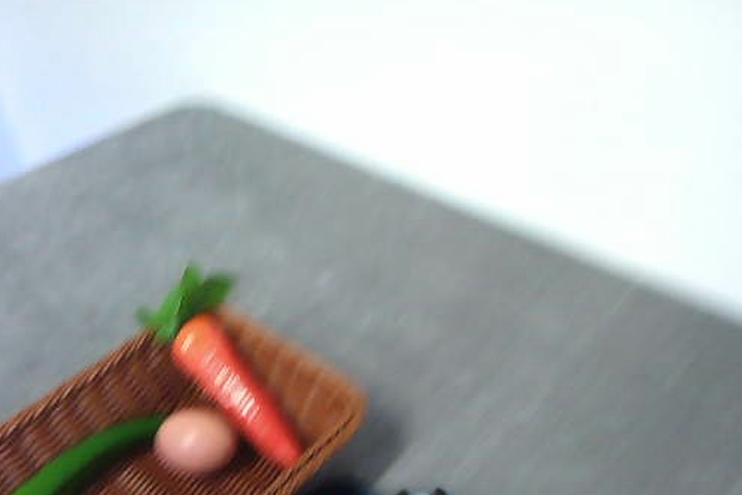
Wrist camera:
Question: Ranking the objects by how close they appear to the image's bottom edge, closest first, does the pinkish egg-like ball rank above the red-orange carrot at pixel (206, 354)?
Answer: yes

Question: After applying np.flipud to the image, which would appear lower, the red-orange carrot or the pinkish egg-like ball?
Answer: the red-orange carrot

